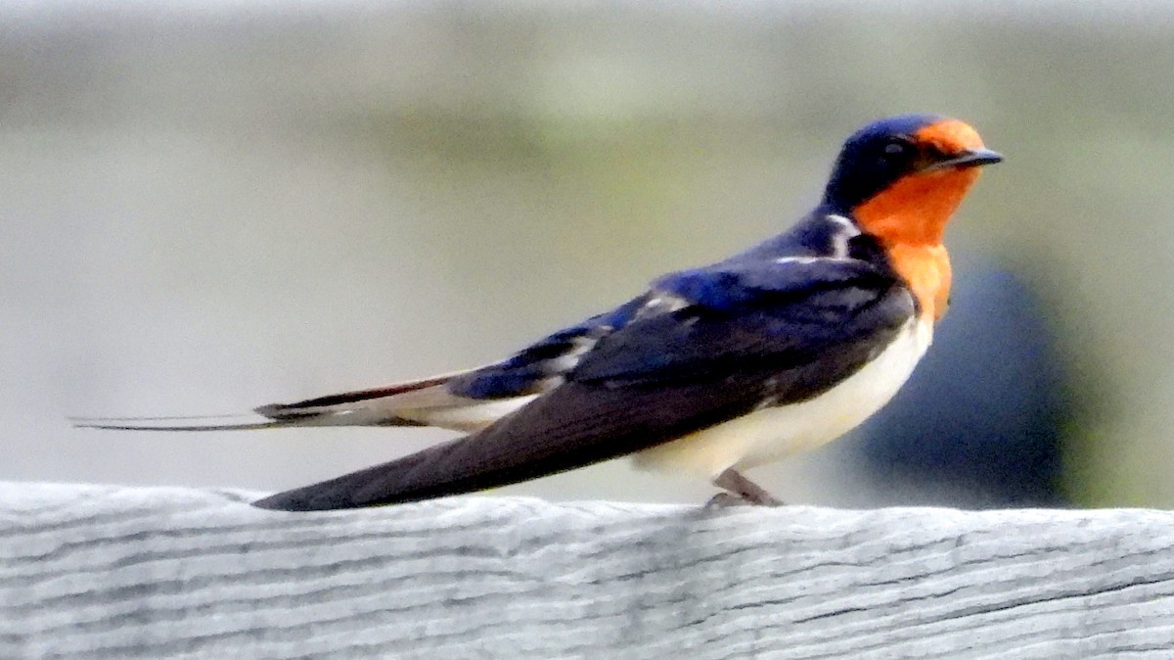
**Question:** Please tell me the depth of the bird located at x=695, y=347 as seen from the camera. I need it in inches.
**Answer:** Roughly 13.2 in from the viewpoint.

